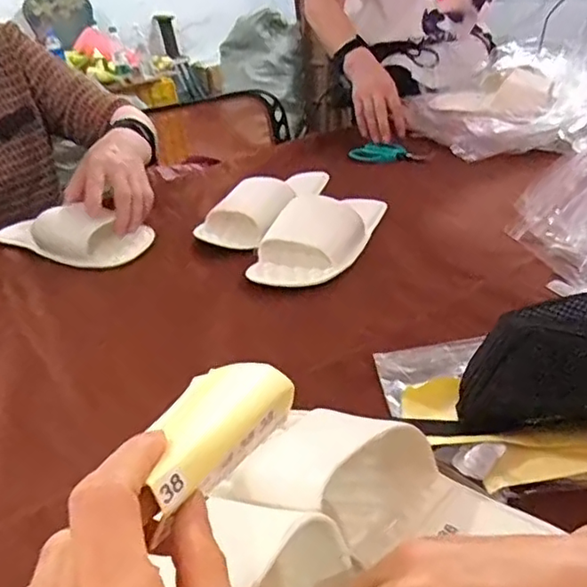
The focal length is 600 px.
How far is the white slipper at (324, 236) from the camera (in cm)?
69.0
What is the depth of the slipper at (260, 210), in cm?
76.6
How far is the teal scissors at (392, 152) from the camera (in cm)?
98.6
